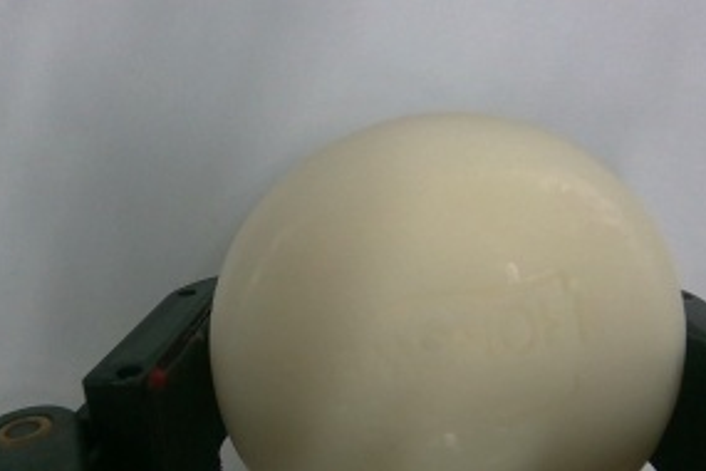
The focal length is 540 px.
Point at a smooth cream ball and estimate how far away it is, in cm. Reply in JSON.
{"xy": [447, 306], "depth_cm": 6.9}
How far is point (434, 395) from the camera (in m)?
0.071
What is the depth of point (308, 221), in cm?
7.0
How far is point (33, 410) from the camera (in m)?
0.070
